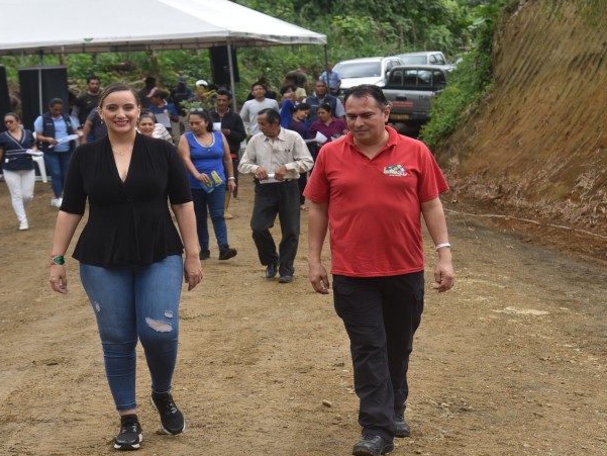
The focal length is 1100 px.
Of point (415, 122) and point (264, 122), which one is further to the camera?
point (415, 122)

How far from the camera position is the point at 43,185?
21.7 m

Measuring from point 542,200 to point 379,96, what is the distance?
10461 mm

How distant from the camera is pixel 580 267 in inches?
474

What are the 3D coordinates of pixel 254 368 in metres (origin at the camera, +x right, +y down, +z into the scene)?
(-0.34, 0.97, 7.62)

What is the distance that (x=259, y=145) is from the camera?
10797mm

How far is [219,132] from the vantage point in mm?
11745

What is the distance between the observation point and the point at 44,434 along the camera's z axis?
6.24m

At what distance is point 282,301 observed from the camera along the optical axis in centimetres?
1005

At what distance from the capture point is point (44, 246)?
49.4ft

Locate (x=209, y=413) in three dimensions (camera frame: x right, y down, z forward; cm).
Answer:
(-56, 110, 655)

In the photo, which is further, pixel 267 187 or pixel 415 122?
pixel 415 122

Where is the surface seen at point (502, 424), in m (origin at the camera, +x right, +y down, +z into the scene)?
(1.13, 1.11, 6.26)

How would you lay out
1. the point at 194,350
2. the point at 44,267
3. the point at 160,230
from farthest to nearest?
the point at 44,267
the point at 194,350
the point at 160,230

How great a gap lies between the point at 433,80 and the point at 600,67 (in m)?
8.55

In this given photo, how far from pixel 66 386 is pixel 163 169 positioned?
2.40 metres

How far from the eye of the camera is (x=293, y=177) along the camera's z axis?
1078cm

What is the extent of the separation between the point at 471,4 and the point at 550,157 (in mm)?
34457

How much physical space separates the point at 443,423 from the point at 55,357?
3.44 meters

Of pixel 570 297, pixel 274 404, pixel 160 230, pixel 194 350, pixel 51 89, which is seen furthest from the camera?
pixel 51 89

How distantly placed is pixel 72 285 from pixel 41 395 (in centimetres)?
486

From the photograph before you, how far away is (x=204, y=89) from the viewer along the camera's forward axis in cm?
2426

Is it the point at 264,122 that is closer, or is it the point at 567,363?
the point at 567,363
